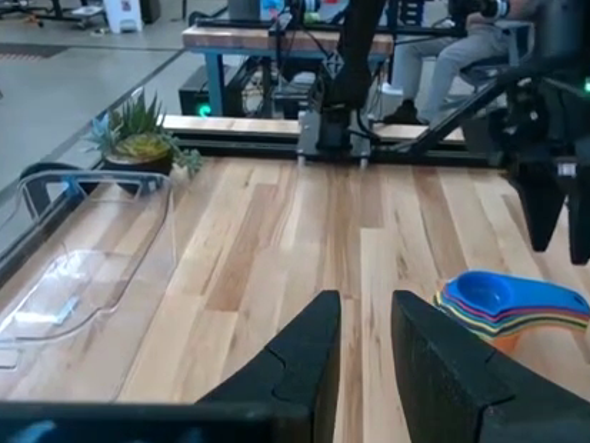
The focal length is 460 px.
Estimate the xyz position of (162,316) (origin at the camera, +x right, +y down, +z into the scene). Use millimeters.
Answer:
(-140, 101, 501)

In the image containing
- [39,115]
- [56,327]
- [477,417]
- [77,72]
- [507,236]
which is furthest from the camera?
[77,72]

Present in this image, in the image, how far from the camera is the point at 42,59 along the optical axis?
16.386 ft

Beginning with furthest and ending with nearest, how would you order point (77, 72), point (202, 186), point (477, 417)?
point (77, 72) → point (202, 186) → point (477, 417)

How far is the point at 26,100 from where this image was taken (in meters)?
3.927

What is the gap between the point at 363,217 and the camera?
2.158 ft

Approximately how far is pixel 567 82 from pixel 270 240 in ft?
1.277

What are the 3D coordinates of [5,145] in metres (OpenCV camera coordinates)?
(-1.905, -0.501, 3.191)

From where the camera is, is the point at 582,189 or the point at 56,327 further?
the point at 56,327

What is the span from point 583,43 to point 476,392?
0.362 metres

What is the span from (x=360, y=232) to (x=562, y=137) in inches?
12.56

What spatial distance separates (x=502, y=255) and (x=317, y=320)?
55.9 cm

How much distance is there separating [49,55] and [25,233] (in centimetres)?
534.3

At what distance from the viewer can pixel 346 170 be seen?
78.8cm

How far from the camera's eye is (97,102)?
12.671ft

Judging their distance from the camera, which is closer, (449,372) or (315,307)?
(449,372)

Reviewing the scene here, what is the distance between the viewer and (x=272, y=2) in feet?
6.164

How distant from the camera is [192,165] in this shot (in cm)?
77.6

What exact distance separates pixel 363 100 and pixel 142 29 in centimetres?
586.7

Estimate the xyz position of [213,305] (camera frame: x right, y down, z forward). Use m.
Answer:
(-0.088, 0.092, 0.514)

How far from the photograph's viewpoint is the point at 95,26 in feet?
19.556

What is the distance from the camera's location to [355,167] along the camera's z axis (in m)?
0.793

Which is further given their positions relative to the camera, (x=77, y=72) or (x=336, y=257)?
(x=77, y=72)
